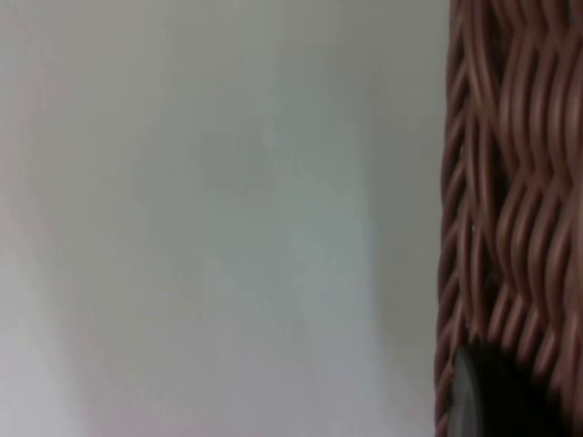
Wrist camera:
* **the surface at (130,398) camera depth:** 0.23m
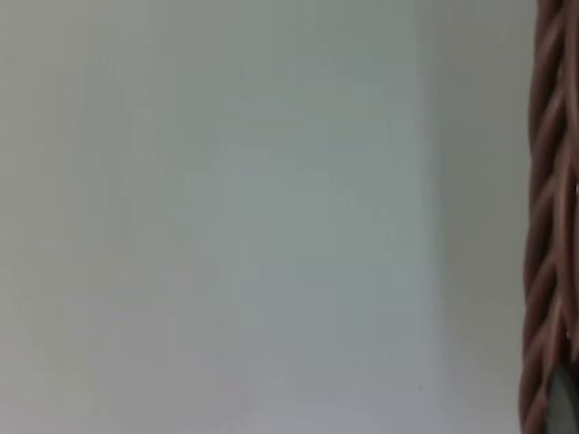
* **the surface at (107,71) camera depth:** 0.24m
